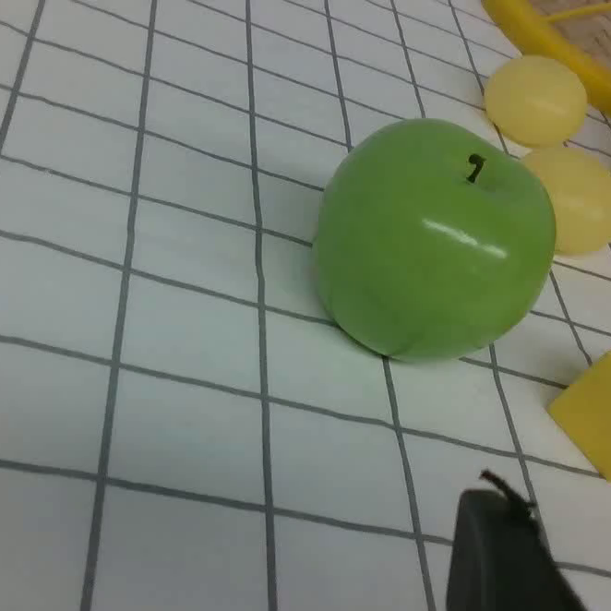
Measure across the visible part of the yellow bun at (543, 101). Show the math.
Real span ≈ 5.1 cm
Edges: (484, 101), (587, 101)
Span in pixels = 587 − 484 = 103 px
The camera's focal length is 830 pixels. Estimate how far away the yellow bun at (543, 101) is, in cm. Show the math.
Depth = focal length × real span / span in pixels = 830 × 5.1 / 103 = 41.1 cm
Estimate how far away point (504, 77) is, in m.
0.441
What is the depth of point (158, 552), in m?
0.217
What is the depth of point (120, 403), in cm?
24.3
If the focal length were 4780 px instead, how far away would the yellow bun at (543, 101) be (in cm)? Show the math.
Depth = focal length × real span / span in pixels = 4780 × 5.1 / 103 = 236.7 cm
